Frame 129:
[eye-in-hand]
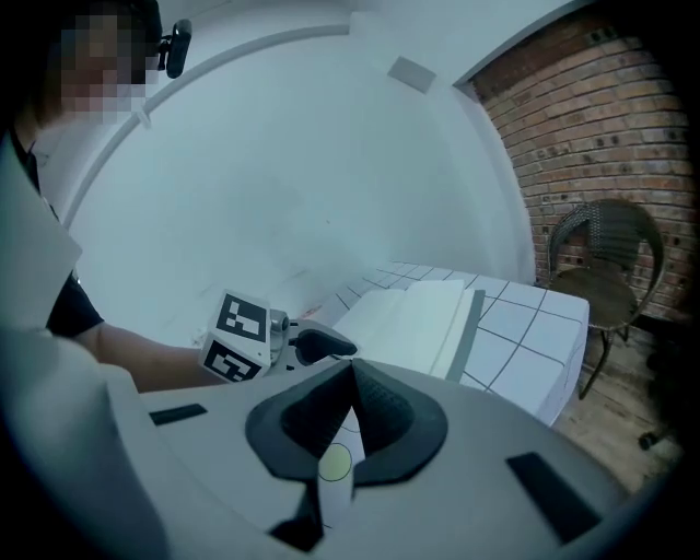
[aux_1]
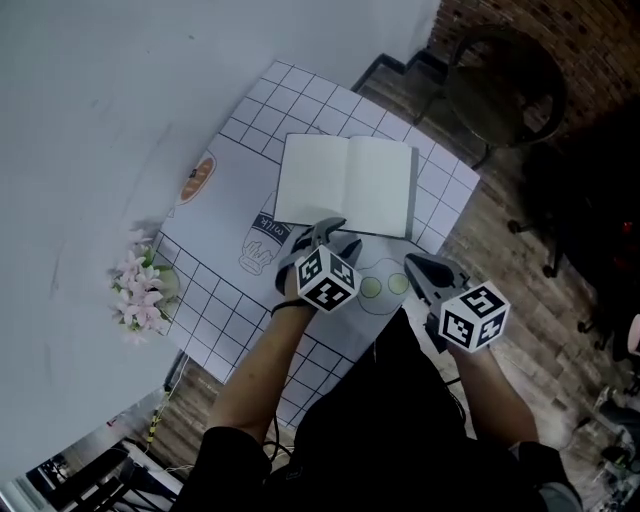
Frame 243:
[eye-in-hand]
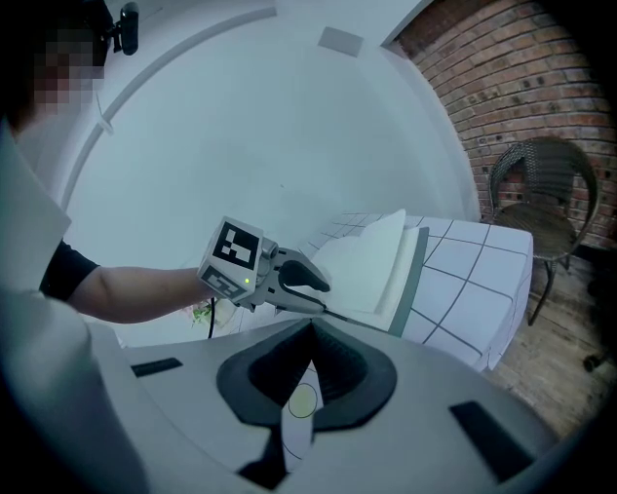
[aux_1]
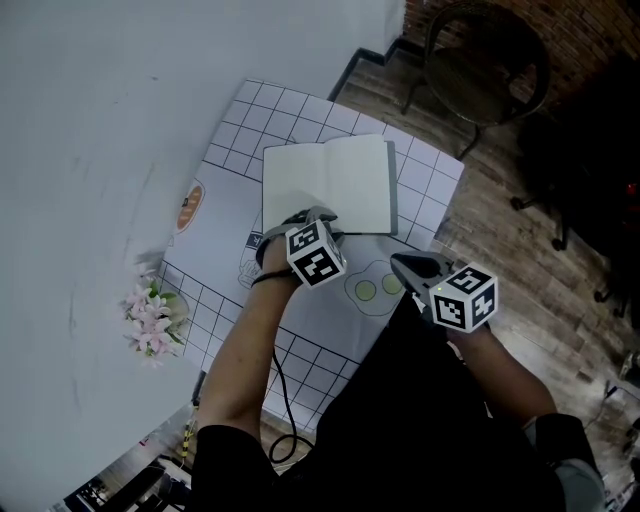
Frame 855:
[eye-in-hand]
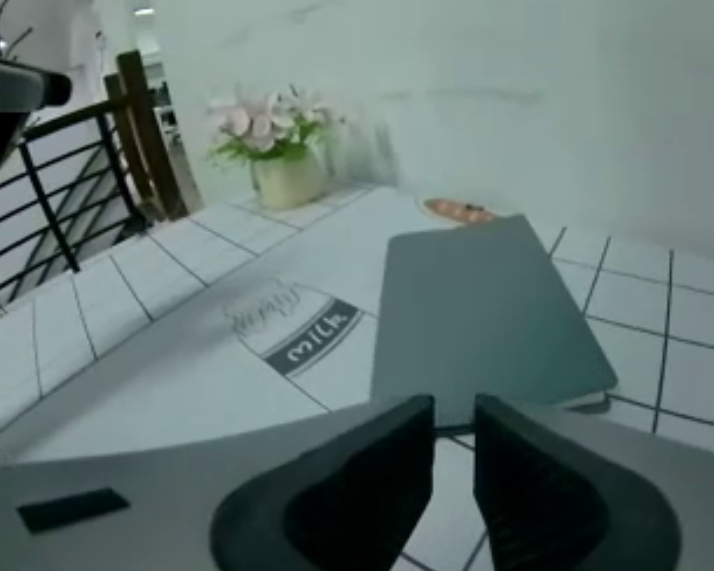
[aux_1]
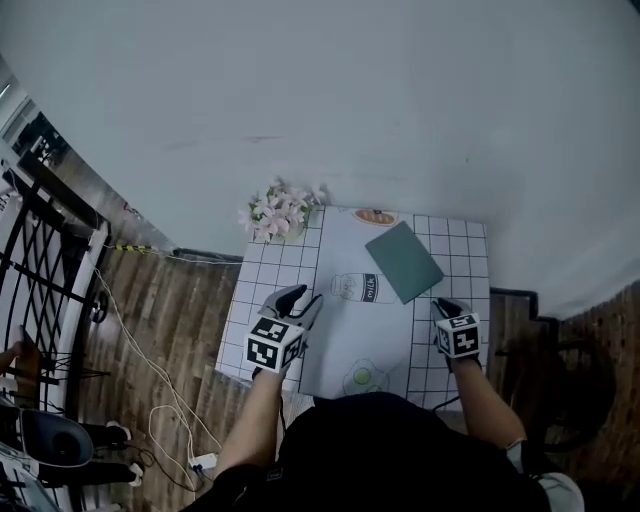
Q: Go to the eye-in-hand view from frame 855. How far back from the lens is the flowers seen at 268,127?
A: Around 44.6 cm.
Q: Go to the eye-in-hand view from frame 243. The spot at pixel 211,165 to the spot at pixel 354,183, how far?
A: Around 64.9 cm.
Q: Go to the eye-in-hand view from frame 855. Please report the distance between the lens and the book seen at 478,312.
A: Around 27.9 cm.
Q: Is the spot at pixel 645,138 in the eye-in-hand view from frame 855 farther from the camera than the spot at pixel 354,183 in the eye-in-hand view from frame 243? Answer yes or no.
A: No.
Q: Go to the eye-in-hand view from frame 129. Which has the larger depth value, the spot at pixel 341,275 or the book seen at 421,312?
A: The spot at pixel 341,275.
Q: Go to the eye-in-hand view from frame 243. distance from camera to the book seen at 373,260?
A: Around 26.6 cm.
